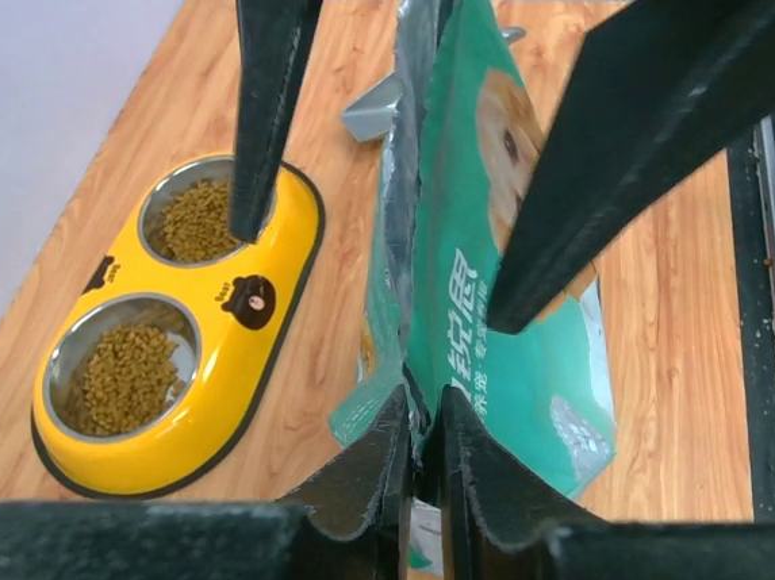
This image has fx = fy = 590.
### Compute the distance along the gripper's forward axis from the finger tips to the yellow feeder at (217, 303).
Roughly 258 mm.

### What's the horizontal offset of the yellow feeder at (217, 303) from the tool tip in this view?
I'd say 188 mm left.

